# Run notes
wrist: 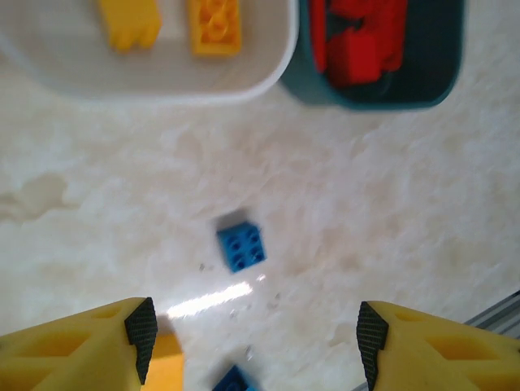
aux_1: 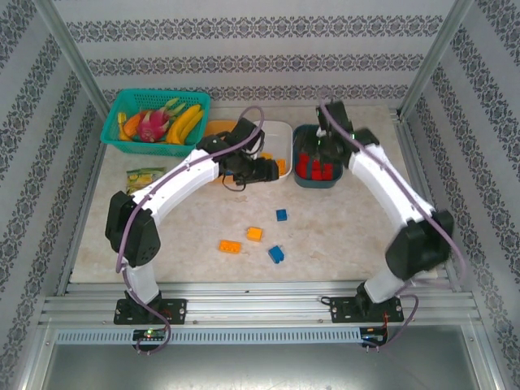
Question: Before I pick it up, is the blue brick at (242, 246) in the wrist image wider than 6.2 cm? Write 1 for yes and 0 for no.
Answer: 0

